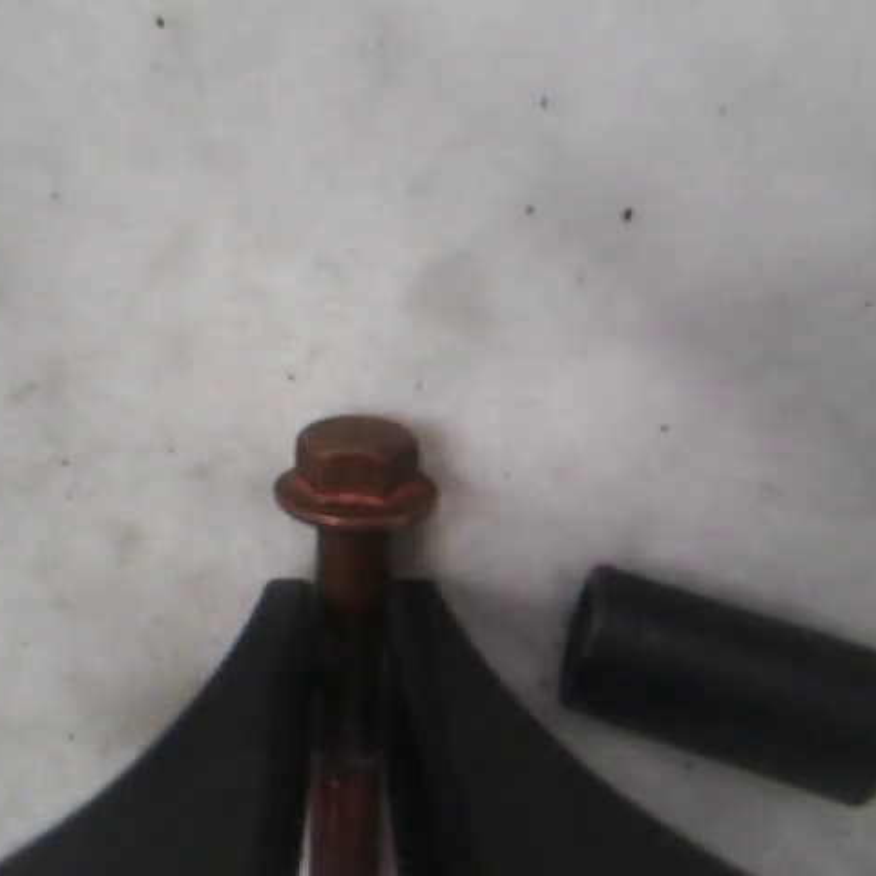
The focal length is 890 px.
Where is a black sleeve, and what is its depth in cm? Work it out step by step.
Pixel: (732, 685)
Edge pixels: (711, 757), (759, 614)
Apparent size = √((759 - 711)² + (757 - 614)²) = 151 px
Real size ≈ 1.7 cm
Distance = focal length × real size / apparent size = 890 × 1.7 / 151 = 10.0 cm
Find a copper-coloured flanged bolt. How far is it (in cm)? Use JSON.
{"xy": [354, 480], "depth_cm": 10.6}
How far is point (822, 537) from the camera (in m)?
0.108
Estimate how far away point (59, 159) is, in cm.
12.2
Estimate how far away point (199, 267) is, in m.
0.120
